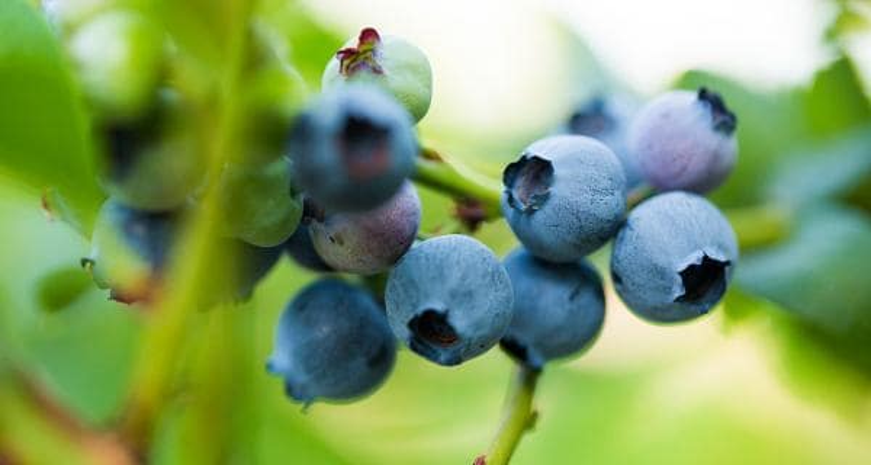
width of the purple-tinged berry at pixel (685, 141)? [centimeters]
1.3
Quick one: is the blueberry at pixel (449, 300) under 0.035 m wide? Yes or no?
yes
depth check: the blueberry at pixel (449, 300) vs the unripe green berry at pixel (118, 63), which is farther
blueberry
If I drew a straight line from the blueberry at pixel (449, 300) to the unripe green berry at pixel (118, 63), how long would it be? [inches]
2.1
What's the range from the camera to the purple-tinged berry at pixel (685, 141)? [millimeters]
212
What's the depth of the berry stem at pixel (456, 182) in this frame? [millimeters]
194
